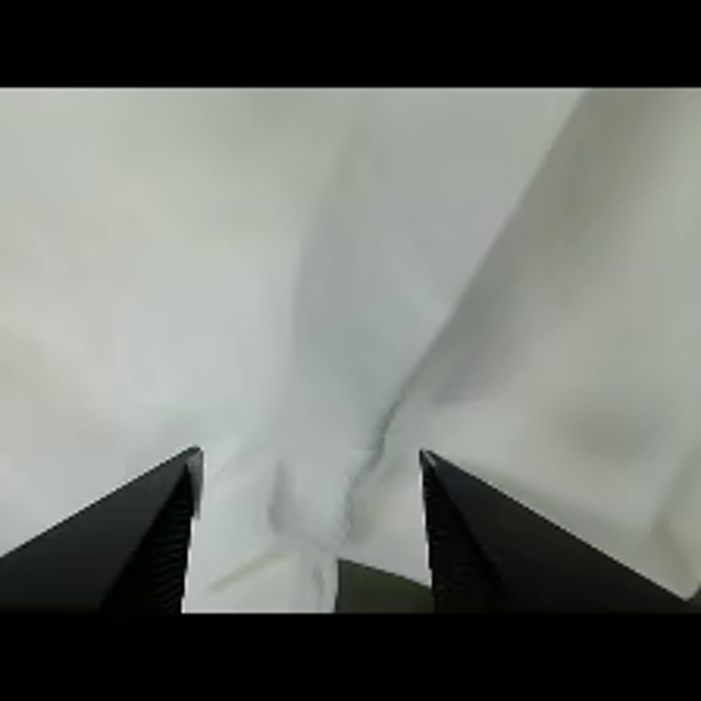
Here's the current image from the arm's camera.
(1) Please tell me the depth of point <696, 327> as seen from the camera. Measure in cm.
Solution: 16.9
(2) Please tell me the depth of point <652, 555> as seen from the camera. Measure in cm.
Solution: 19.7
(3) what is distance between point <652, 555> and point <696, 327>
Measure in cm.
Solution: 6.6
